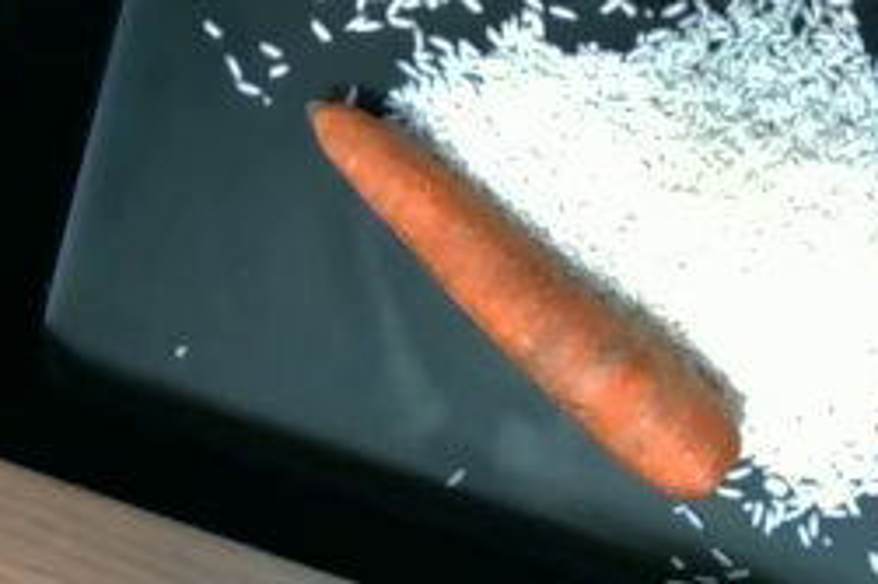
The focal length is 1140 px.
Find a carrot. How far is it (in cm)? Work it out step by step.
Position in the image: (603, 365)
Endpoints: (325, 106), (723, 474)
Size in pixels = √((723 - 325)² + (474 - 106)²) = 542 px
Real size ≈ 13.2 cm
Distance from the camera = focal length · real size / size in pixels = 1140 · 13.2 / 542 = 27.8 cm
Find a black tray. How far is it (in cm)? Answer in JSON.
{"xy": [229, 257], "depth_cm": 29.7}
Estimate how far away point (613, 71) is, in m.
0.28
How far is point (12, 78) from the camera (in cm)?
27.3
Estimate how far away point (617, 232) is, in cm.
28.4
